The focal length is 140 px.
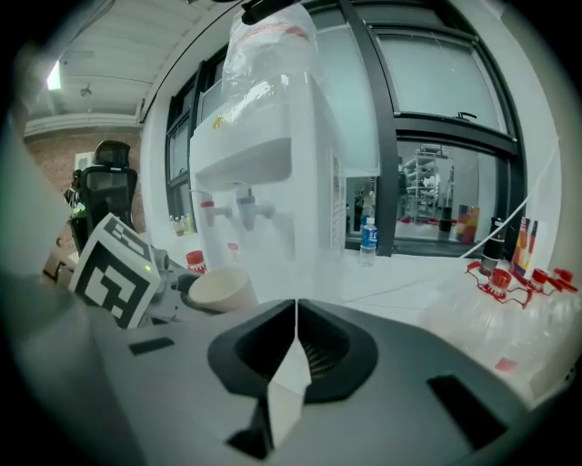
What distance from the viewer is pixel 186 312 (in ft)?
0.330

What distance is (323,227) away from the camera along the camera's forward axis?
178 mm

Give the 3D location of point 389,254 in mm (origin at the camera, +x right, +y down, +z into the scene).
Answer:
(469, 108, 593)

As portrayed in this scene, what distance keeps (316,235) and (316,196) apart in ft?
0.148

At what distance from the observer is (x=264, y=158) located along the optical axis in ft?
0.579

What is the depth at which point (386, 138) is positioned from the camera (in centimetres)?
48.4

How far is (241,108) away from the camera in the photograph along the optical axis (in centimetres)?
15.3

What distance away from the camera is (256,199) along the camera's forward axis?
0.217 meters

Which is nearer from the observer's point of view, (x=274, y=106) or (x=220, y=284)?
(x=274, y=106)

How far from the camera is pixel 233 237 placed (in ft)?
0.895

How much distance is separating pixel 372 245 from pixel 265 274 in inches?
17.67

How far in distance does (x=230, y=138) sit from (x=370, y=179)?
72.2 cm

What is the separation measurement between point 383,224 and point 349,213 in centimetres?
23.7

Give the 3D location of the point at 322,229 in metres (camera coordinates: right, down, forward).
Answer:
(0.037, -0.003, 0.177)

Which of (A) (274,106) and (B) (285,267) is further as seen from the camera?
(B) (285,267)

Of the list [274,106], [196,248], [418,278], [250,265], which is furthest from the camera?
[196,248]

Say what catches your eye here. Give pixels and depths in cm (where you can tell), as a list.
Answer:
- cup (222, 289)
- taps (245, 210): 17.2 cm

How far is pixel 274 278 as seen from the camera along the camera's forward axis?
0.788ft
